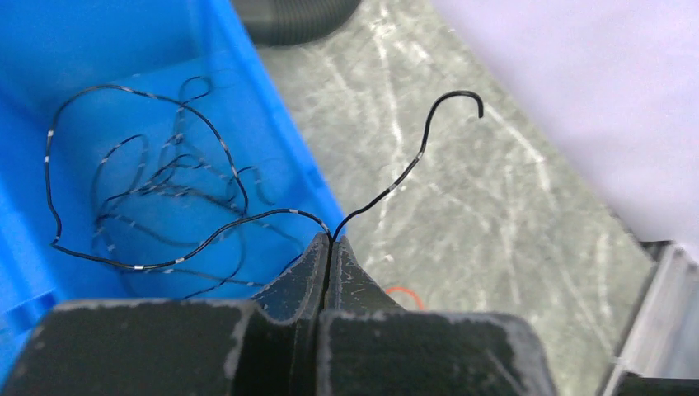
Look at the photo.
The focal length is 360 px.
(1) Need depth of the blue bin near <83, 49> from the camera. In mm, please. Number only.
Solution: 242
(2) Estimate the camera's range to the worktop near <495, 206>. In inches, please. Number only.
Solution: 15.5
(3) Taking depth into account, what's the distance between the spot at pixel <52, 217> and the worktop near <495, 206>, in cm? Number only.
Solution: 38.4
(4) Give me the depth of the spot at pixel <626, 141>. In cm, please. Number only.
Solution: 41.5
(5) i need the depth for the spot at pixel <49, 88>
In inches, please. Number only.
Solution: 10.1
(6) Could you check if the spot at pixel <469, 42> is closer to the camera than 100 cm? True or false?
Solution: true
